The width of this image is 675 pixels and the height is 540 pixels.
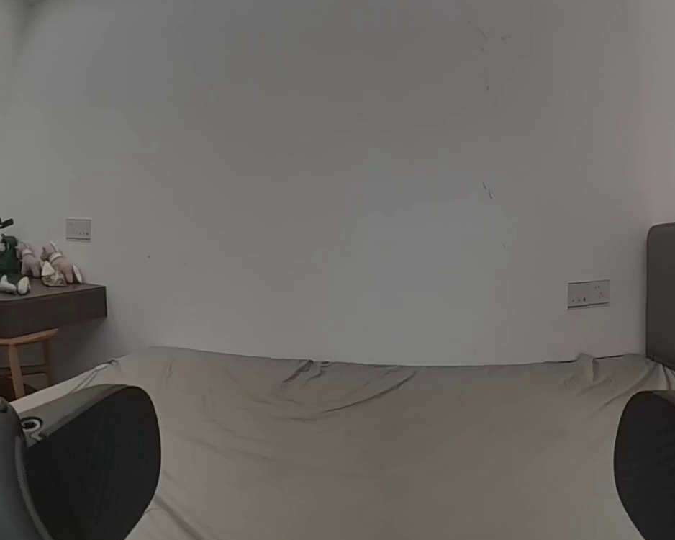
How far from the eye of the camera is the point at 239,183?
1.55m

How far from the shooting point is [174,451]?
847 millimetres

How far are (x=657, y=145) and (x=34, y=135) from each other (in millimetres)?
2936

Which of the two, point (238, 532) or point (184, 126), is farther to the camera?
point (184, 126)

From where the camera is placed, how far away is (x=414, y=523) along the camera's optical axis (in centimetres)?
61.9

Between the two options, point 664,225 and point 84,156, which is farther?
point 84,156

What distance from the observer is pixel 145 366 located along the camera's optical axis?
4.533 feet

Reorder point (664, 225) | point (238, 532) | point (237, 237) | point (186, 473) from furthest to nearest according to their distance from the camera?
point (237, 237) → point (664, 225) → point (186, 473) → point (238, 532)

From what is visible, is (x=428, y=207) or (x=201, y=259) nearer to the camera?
(x=428, y=207)

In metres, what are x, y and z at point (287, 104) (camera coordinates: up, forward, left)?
(0.630, 1.490, 0.206)

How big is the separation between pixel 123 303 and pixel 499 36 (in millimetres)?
1939

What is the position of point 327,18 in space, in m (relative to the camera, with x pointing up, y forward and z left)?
(1.000, 1.431, 0.064)

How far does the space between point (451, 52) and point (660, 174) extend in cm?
94.4

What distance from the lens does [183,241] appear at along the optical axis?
5.298 ft

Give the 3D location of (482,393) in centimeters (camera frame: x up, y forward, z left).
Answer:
(-38.8, 116.7, -42.5)

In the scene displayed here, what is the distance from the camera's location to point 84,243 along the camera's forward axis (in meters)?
1.72

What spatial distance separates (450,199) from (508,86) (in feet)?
1.61

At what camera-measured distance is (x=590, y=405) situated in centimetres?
96.4

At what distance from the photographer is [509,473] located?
2.396 ft

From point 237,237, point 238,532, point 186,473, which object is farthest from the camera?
point 237,237

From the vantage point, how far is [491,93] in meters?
1.34

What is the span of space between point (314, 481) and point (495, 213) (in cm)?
106.6

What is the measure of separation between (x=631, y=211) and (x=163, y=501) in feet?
5.51
